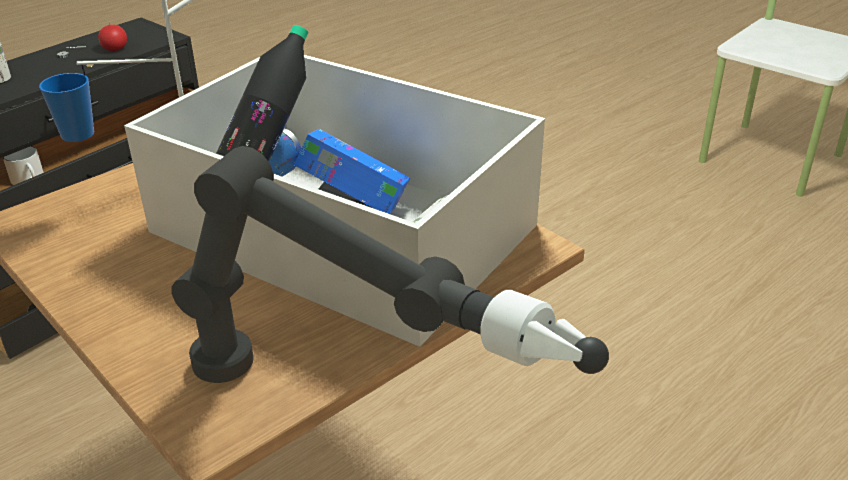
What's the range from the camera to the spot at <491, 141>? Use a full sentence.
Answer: The distance from the camera to the spot at <491, 141> comes out to 5.2 feet.
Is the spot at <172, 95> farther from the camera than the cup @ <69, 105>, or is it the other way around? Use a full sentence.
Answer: Checking the spot at <172, 95> against the cup @ <69, 105>, the farther from the camera turns out to be the spot at <172, 95>.
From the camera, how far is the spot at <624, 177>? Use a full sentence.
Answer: The spot at <624, 177> lies at roughly 10.8 feet from the camera.
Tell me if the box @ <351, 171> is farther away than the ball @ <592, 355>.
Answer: Yes.
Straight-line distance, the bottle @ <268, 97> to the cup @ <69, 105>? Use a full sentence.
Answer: The straight-line distance between the bottle @ <268, 97> and the cup @ <69, 105> is 1.2 feet.
